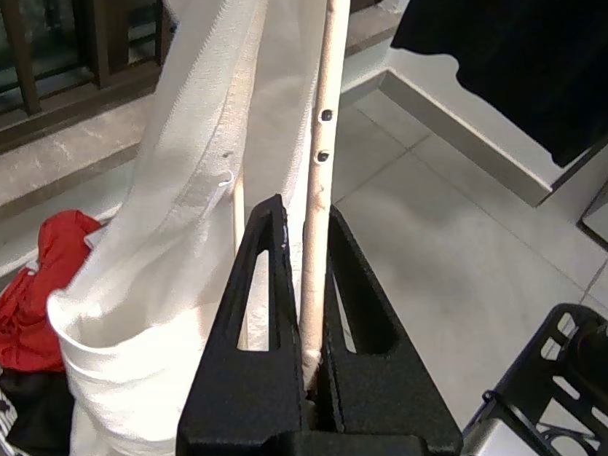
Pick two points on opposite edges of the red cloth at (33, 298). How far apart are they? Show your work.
Physical span: about 19.7 cm
Edges: (16, 369), (55, 214)
Span in the image = sqrt((55 - 16)^2 + (369 - 214)^2) = 160 px
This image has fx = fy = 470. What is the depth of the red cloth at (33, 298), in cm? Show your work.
Distance from the camera = focal length * physical span / span in the image = 470 * 19.7 / 160 = 57.9 cm
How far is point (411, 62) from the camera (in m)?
1.392
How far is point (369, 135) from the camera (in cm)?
138.8
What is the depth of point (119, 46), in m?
0.846
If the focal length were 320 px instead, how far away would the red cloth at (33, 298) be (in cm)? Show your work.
Distance from the camera = focal length * physical span / span in the image = 320 * 19.7 / 160 = 39.4 cm
